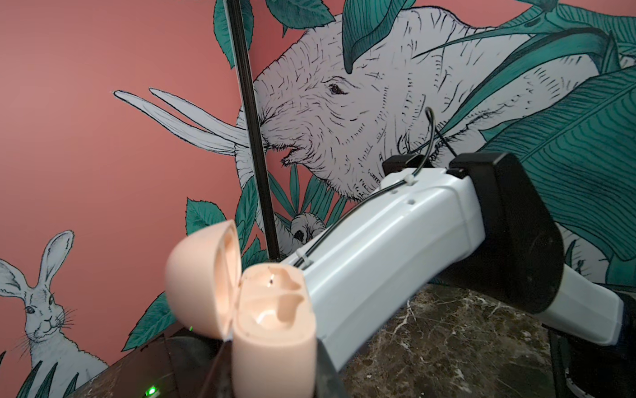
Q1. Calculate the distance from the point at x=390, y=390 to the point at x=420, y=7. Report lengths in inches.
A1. 28.3

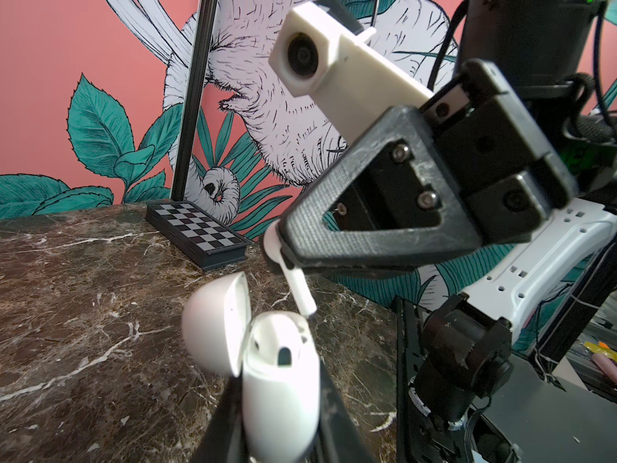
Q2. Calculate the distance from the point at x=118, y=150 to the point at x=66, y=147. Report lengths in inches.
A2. 4.6

